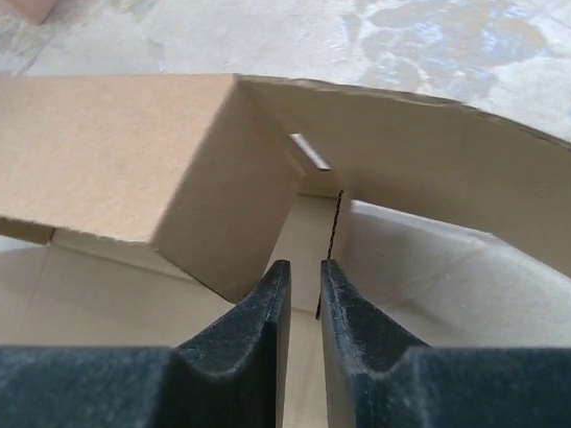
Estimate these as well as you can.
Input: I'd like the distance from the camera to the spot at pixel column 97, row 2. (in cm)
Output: 32.2 cm
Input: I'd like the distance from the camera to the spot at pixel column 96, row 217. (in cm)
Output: 10.9 cm
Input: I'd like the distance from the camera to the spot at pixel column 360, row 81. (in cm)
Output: 21.6 cm
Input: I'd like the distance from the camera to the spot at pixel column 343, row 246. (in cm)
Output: 19.2 cm
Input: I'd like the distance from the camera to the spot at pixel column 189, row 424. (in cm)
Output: 4.1 cm
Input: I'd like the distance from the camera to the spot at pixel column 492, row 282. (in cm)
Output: 16.5 cm
